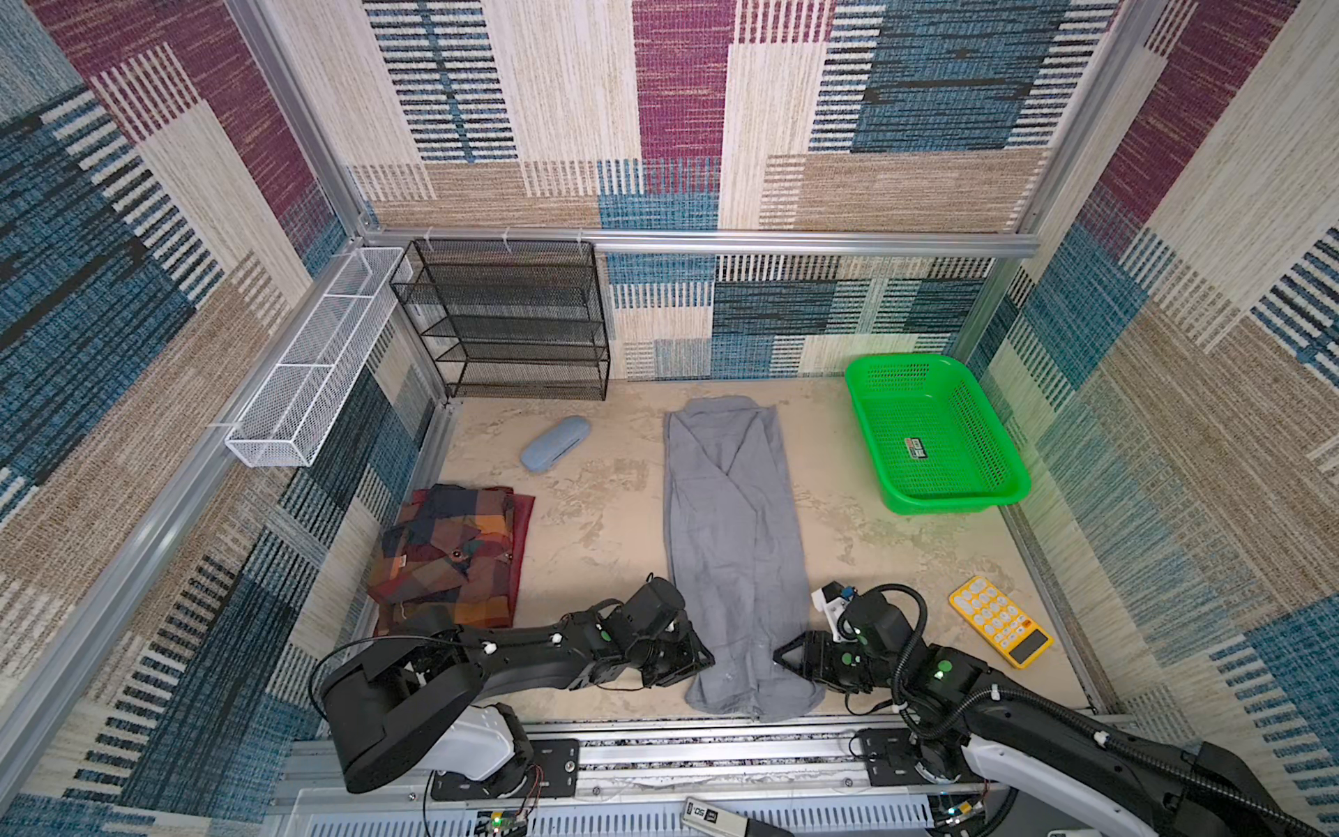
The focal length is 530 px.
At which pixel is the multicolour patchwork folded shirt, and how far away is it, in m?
(406, 547), 0.919 m
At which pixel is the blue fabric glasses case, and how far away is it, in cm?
(568, 433), 111.3 cm
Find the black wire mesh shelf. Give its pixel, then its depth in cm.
(500, 320), 113.8 cm
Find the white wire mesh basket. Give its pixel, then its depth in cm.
(288, 416), 72.0 cm
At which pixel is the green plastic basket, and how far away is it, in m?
(933, 444), 1.115 m
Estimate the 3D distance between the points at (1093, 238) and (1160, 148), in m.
0.14
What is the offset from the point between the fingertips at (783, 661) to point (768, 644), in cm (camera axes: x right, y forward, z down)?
-2.1, 1.8, -1.9
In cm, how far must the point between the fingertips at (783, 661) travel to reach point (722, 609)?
12.4
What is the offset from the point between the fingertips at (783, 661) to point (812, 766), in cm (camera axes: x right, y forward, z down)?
2.9, -6.6, 12.3
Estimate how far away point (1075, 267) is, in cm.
87.5
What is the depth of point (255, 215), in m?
0.73
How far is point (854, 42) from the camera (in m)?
0.75
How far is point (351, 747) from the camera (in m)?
0.42
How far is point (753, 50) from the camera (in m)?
0.75
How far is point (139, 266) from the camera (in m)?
0.56
